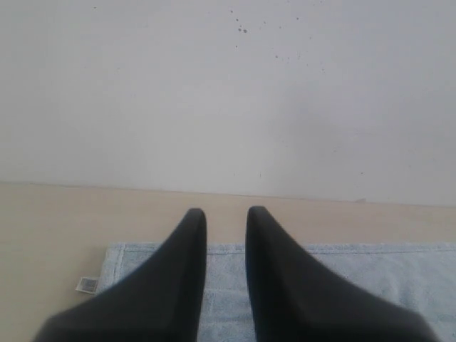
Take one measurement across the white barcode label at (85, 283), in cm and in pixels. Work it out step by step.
Actual size ≈ 2.2 cm
Edge pixels: (79, 282), (96, 286)
Size in pixels = √((96 − 79)² + (286 − 282)²) = 17 px
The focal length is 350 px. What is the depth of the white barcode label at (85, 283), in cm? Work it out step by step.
Depth = focal length × actual size ÷ size in pixels = 350 × 2.2 ÷ 17 = 45.3 cm
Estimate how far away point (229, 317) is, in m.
0.383
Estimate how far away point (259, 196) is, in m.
0.687
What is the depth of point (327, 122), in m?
0.637
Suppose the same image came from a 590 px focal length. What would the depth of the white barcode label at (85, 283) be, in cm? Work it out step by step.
Depth = focal length × actual size ÷ size in pixels = 590 × 2.2 ÷ 17 = 76.4 cm
